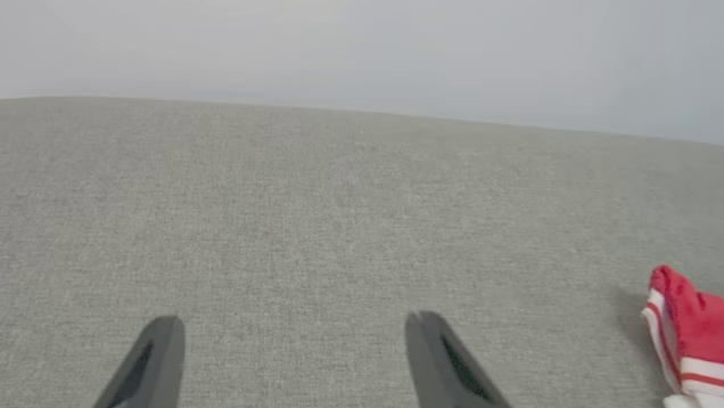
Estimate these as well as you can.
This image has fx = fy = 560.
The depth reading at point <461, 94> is 650 mm.
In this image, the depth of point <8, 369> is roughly 230 mm.
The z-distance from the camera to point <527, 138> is 452 mm.
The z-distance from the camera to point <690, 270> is 340 mm.
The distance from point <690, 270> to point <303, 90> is 412 mm.
